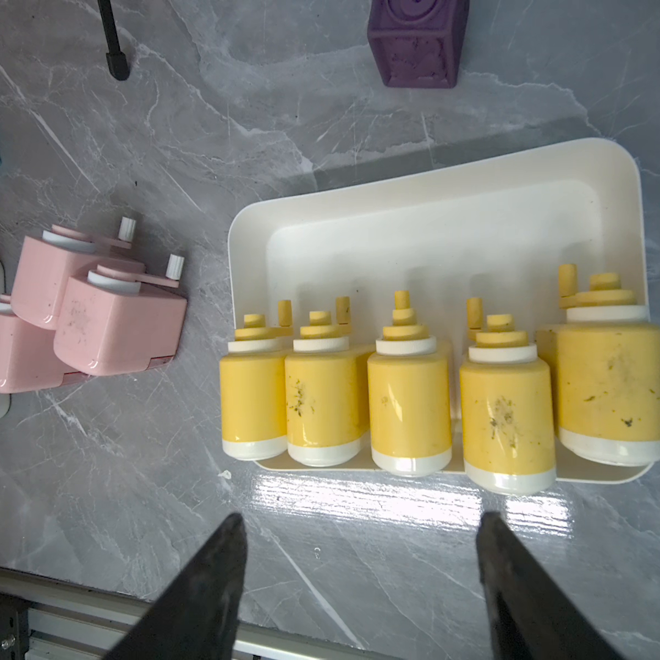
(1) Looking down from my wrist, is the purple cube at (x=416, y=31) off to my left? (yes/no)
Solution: no
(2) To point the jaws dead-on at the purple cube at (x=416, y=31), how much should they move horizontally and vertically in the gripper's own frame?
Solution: 3.1 centimeters right / 13.6 centimeters up
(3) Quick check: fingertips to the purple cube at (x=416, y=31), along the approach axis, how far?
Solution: approximately 21.8 centimeters
